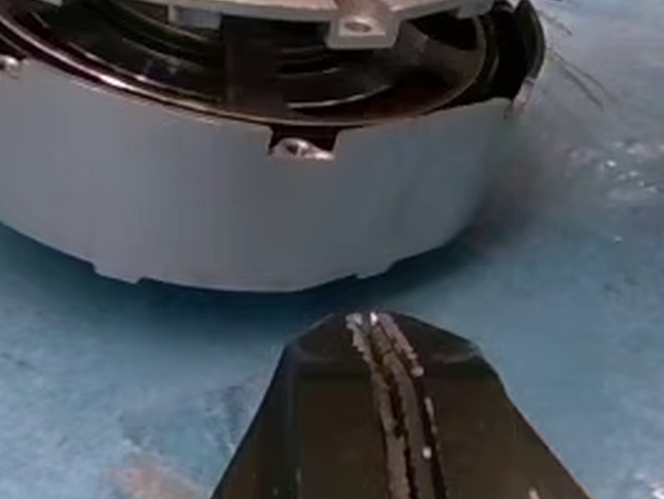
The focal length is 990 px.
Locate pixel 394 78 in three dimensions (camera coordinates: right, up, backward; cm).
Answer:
(0.7, 2.0, -11.8)

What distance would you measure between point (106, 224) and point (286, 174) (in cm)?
2.2

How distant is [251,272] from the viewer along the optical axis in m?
0.118

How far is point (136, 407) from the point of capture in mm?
117

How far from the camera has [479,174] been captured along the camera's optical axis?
5.11 inches

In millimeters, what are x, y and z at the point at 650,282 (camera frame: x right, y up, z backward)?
(48, -5, -151)

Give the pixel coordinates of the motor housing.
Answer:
(186, 166)

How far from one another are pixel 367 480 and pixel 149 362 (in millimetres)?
61

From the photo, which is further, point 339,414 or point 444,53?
point 444,53

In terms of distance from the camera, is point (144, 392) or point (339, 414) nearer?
point (339, 414)

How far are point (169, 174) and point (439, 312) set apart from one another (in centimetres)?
4.8

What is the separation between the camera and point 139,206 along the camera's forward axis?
11.1 centimetres

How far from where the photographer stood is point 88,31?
109 mm

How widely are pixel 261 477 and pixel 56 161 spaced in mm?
52

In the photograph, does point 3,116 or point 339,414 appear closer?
point 339,414

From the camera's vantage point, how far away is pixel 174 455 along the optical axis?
0.112 m

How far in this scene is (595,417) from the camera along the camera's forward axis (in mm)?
126

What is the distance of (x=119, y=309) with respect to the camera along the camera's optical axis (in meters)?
0.131
